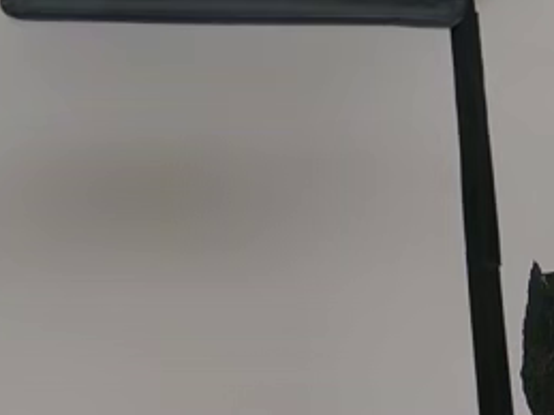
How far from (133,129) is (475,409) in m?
0.25

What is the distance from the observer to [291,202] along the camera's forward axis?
1.585ft

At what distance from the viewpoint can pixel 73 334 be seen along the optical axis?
17.68 inches

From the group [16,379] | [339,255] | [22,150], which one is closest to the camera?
[16,379]

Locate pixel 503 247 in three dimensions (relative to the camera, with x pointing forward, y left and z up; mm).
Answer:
(469, -127, -22)

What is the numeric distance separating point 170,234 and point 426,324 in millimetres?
151

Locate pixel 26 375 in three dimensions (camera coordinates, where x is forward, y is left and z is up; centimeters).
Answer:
(43.9, 13.1, -8.8)

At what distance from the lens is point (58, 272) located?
0.47 m

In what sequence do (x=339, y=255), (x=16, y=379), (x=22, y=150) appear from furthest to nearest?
(x=22, y=150), (x=339, y=255), (x=16, y=379)

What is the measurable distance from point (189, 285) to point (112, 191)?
0.245ft

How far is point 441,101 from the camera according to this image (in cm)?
51.4

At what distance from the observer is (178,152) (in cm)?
49.9

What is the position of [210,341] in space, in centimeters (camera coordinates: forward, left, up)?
(44.6, 3.5, -7.1)

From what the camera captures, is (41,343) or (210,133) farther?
(210,133)

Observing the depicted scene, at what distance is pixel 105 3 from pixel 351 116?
0.558 feet

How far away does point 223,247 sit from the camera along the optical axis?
471 millimetres

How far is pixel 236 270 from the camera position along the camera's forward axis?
46.5cm

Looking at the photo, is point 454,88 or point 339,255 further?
point 454,88

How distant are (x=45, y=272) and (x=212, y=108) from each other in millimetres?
139

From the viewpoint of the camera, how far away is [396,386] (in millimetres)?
434

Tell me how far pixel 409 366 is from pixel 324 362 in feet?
0.15

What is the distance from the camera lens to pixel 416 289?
1.504 ft

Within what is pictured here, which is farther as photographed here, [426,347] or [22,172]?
[22,172]
